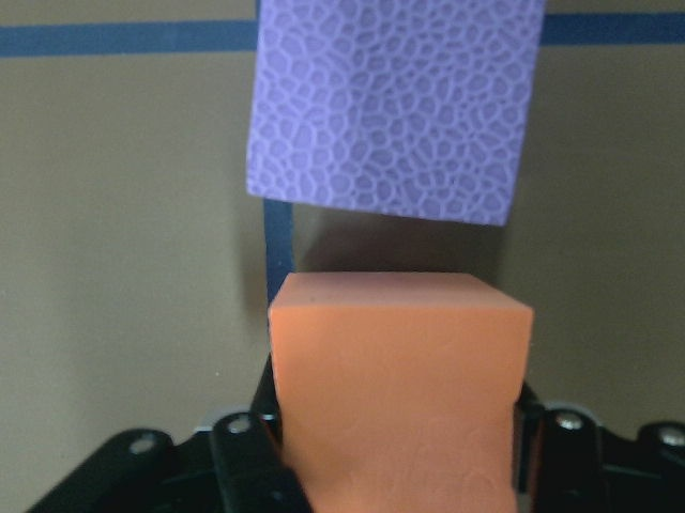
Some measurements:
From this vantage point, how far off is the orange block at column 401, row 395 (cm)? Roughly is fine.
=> roughly 12 cm
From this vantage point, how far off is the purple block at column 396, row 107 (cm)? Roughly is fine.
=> roughly 11 cm
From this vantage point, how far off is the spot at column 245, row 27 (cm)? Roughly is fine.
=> roughly 16 cm
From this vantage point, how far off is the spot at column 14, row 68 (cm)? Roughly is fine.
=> roughly 17 cm
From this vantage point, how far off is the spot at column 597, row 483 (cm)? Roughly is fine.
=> roughly 8 cm
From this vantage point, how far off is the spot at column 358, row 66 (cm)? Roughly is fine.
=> roughly 10 cm
